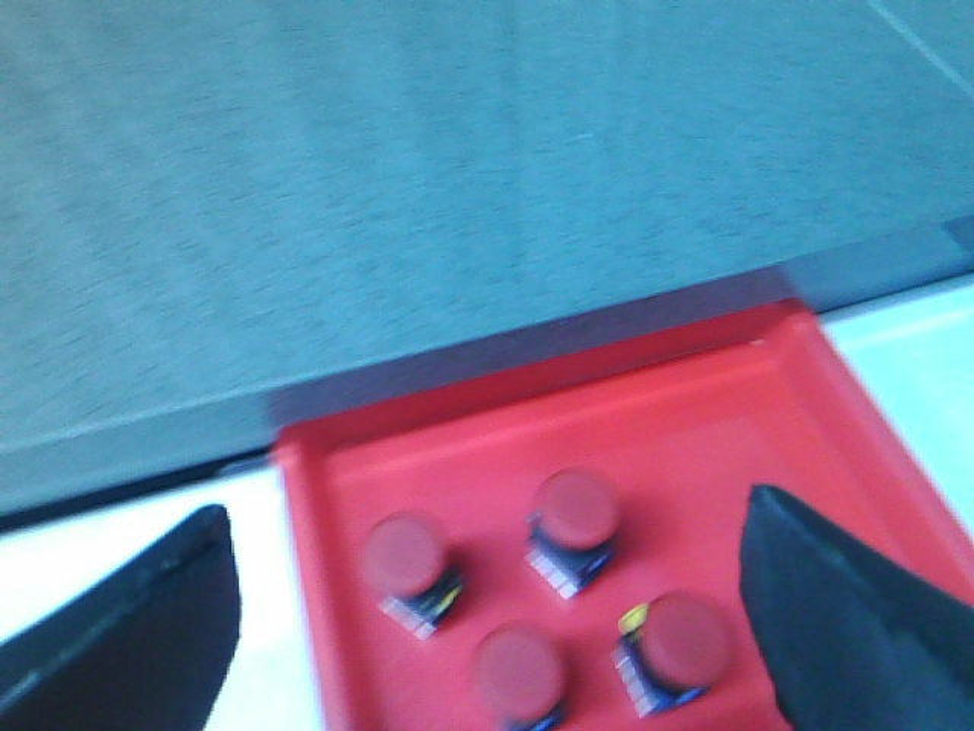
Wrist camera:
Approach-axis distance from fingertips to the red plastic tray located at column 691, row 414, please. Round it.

Roughly 12 inches.

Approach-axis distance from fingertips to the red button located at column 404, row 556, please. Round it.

Roughly 7 inches.

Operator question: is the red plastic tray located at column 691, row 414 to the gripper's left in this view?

No

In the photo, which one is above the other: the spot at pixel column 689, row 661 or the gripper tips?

The gripper tips appear above the spot at pixel column 689, row 661 in the photo.

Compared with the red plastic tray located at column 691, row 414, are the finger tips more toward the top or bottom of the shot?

The finger tips are closer to the bottom edge than the red plastic tray located at column 691, row 414.

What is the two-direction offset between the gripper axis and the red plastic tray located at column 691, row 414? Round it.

Shift 5 inches right and 5 inches down.

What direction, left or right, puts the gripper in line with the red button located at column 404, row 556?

The answer is left.

